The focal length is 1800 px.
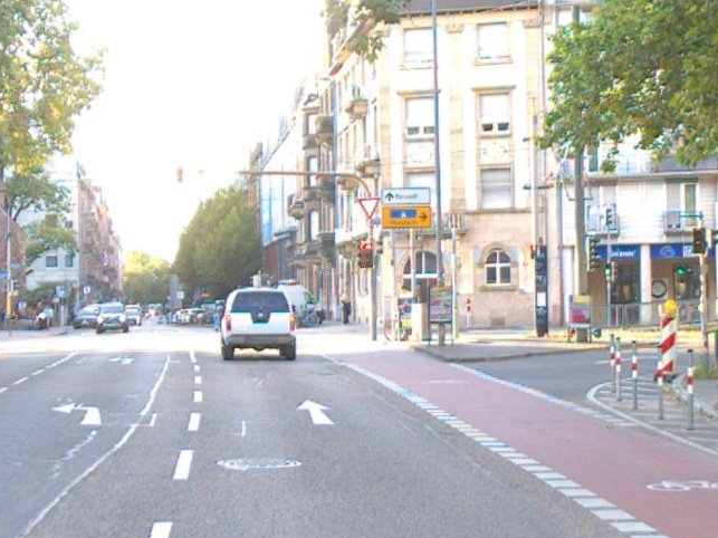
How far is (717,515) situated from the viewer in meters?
12.5

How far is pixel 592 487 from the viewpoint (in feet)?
47.1

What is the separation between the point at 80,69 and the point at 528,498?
153ft

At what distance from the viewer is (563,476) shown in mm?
15253

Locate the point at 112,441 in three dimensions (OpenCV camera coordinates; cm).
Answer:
(-255, 169, 1871)

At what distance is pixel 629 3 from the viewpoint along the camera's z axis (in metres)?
44.0

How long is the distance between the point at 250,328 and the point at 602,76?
1066 cm

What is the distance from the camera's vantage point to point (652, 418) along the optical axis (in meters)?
22.7

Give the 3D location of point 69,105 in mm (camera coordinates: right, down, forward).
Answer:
(-9454, -5100, 59522)

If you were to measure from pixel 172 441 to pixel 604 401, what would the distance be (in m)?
9.37

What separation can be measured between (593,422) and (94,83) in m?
39.9

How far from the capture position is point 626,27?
43.0 metres

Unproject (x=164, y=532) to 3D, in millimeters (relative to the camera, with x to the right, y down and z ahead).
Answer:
(-1247, 1615, 11604)

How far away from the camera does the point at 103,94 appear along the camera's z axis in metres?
59.2

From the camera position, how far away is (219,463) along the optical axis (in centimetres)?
1613

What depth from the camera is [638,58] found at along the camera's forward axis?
141 ft
